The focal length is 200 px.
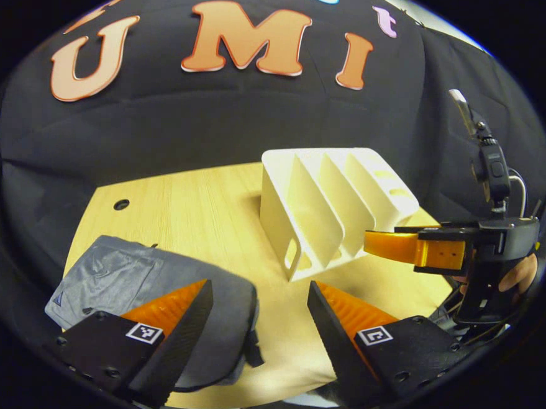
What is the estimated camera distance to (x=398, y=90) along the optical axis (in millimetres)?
701

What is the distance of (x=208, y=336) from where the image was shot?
0.749 ft

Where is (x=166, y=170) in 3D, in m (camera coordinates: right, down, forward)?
(-0.384, -0.141, 0.641)

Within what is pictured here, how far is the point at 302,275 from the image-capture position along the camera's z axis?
0.38 m

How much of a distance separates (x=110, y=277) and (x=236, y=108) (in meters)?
0.64

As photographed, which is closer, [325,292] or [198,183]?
[325,292]

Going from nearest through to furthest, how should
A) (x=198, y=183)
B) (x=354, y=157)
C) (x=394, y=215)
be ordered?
(x=394, y=215)
(x=354, y=157)
(x=198, y=183)

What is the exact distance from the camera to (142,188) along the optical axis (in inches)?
22.33

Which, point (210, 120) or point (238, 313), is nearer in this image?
point (238, 313)

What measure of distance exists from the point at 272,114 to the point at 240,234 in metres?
0.48

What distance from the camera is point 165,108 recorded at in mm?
466

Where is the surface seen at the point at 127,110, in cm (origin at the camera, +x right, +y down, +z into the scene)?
(-42.5, -32.2, 40.7)

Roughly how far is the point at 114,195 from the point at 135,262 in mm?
376

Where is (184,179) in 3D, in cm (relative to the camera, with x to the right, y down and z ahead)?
(-30.5, -10.1, 63.3)

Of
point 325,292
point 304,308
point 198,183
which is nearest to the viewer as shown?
point 325,292

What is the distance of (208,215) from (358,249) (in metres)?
0.38

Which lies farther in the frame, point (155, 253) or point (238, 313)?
point (155, 253)

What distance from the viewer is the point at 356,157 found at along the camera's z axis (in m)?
0.49

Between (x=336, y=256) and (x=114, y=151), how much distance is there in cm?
75.5

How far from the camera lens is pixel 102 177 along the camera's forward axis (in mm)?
532

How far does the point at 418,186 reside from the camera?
3.526 ft

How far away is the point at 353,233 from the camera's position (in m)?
0.42

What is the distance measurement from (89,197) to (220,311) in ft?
2.24
